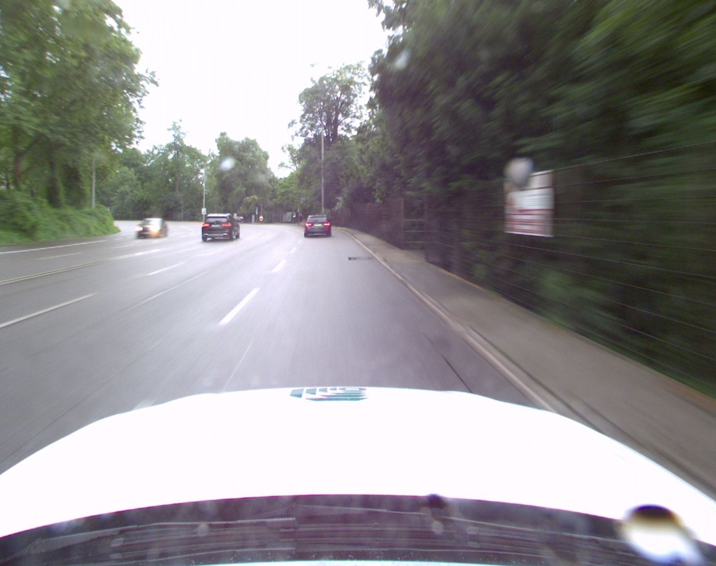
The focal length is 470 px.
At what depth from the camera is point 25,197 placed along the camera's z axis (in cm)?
3080

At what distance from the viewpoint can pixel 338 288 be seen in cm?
961

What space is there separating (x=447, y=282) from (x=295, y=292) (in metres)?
3.01

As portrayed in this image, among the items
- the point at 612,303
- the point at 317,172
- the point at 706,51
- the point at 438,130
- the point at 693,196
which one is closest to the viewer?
the point at 693,196

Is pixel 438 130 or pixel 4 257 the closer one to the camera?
pixel 438 130

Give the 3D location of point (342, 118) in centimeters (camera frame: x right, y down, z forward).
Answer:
(-201, -2144, 5949)

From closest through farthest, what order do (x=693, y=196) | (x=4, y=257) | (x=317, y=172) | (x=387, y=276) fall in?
(x=693, y=196)
(x=387, y=276)
(x=4, y=257)
(x=317, y=172)

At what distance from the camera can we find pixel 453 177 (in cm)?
988

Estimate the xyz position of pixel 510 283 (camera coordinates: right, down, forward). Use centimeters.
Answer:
(276, -3, 895)

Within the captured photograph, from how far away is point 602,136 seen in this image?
253 inches

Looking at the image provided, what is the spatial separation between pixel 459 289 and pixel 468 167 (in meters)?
2.82

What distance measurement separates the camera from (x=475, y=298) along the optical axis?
7.72 m

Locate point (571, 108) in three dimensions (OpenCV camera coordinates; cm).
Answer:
(316, -256, 691)

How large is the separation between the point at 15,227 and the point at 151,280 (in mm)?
24095

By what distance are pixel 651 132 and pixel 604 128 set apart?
0.99 meters

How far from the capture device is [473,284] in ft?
29.9

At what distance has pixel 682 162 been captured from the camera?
4.96 m

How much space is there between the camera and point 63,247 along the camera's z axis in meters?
23.0

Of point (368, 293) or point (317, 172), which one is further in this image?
point (317, 172)

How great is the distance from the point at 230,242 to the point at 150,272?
1293cm

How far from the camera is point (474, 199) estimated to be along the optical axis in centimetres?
905

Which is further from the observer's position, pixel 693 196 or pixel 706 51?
pixel 706 51

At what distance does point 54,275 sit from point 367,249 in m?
11.0
